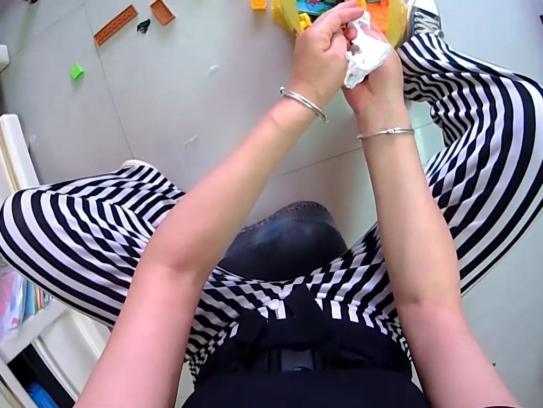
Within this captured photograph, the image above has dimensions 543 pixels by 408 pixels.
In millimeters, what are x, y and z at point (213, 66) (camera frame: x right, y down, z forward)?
(-122, -297, 655)

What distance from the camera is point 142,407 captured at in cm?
17.9

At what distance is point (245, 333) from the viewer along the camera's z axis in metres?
0.36

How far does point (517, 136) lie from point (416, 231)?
146mm

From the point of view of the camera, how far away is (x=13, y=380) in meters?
0.43

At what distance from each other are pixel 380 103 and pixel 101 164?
0.67 metres

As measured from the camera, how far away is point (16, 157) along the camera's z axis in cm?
62.2

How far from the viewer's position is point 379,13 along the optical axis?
50.0 cm

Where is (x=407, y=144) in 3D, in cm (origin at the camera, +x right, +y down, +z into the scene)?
(14.5, -6.0, 32.1)

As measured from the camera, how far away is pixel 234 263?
21.51 inches

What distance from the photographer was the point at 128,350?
21.0 cm

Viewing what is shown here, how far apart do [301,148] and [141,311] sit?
506 mm

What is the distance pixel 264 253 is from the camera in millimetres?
535

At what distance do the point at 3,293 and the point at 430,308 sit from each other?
0.80 metres

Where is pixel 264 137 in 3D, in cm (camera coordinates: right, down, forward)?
(-0.6, -6.3, 30.8)

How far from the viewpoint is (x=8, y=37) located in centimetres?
63.3
